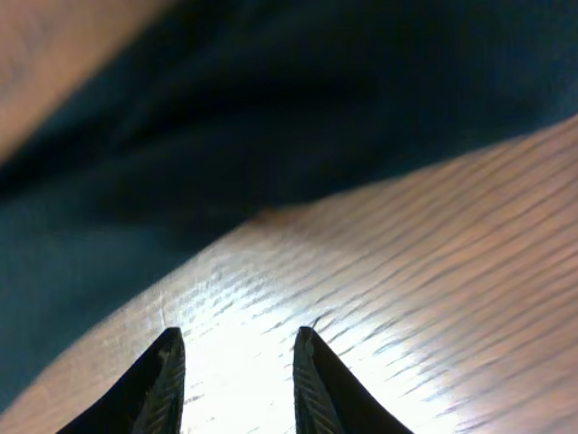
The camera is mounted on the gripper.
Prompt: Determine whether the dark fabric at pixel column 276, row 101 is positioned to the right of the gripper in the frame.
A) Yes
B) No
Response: A

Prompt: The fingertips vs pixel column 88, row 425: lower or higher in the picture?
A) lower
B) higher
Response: B

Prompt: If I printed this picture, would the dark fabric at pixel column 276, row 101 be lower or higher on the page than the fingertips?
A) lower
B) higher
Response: B

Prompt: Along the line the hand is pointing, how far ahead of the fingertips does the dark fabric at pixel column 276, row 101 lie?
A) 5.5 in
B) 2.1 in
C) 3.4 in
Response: B

